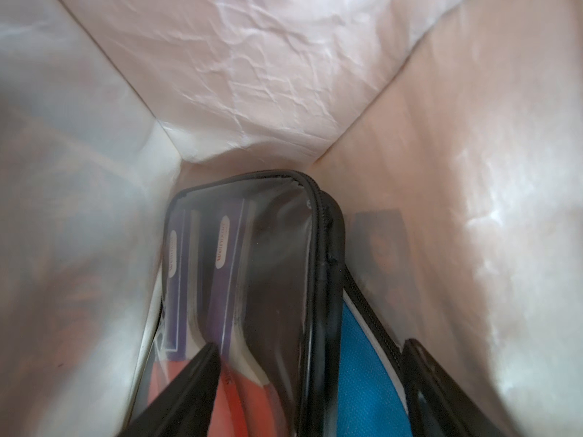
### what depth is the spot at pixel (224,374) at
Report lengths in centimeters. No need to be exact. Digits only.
18

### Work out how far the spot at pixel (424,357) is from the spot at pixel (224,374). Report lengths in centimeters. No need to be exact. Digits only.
15

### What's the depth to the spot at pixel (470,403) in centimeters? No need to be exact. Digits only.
6

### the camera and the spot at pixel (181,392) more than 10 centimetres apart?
no

